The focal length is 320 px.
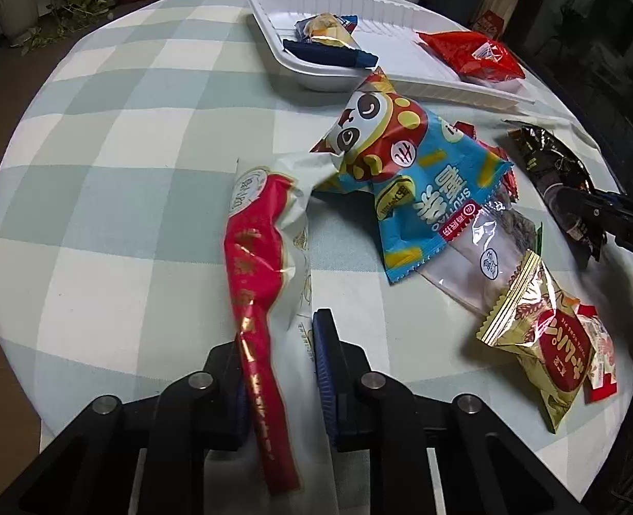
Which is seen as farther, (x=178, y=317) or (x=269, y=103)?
(x=269, y=103)

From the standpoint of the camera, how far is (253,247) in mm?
97

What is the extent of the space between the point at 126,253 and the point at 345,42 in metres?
0.181

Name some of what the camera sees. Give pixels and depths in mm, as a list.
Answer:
- gold packet (537, 336): 112 mm
- long red-and-white snack packet (259, 259): 97 mm
- black packet (548, 161): 199 mm
- blue cartoon bag (409, 167): 129 mm

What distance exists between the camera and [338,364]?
0.287 ft

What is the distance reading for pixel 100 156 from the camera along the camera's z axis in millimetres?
142

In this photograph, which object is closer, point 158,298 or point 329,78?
point 158,298

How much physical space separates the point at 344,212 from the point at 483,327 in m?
0.085

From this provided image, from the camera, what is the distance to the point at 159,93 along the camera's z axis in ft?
0.562

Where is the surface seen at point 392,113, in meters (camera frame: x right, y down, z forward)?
(0.034, -0.062, 0.127)

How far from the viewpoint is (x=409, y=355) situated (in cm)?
12.7

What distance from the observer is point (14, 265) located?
0.344 ft

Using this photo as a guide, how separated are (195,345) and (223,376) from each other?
0.039 meters

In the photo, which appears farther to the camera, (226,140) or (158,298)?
(226,140)

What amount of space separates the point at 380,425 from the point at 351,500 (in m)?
0.062

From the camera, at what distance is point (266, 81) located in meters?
0.192

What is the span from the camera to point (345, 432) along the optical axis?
66 mm

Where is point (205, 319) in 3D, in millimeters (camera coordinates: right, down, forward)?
(-43, 25, 118)
